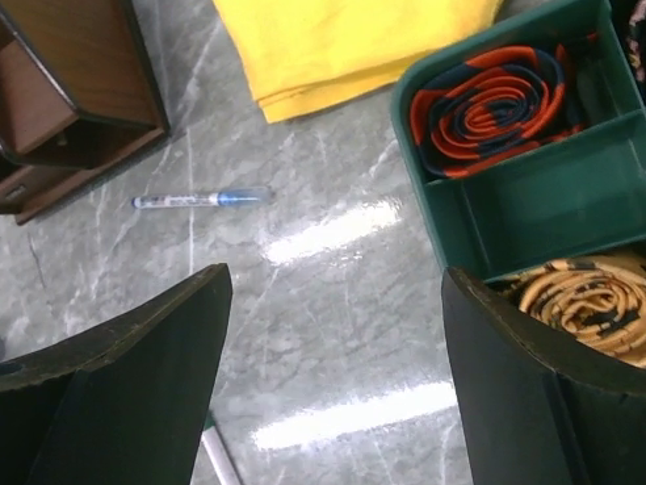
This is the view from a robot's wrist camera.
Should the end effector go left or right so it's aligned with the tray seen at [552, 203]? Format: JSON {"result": "right"}
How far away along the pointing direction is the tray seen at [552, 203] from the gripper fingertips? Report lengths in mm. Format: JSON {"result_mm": 134}
